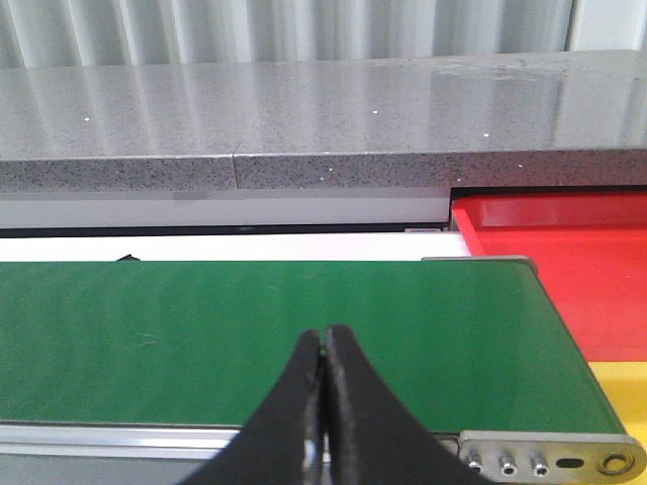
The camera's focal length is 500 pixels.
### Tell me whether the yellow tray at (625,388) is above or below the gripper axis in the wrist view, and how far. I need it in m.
0.125m down.

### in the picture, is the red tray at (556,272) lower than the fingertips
Nope.

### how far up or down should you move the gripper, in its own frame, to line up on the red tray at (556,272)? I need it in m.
Shift 0.128m down.

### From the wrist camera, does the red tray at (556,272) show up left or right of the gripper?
The answer is right.

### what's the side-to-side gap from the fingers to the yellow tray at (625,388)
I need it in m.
0.180m right.

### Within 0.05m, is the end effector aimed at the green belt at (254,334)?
Nope.

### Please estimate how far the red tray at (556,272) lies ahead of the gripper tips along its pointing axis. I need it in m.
The red tray at (556,272) is 0.325m ahead.

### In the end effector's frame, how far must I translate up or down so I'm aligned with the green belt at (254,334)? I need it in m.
It's 0.089m down.

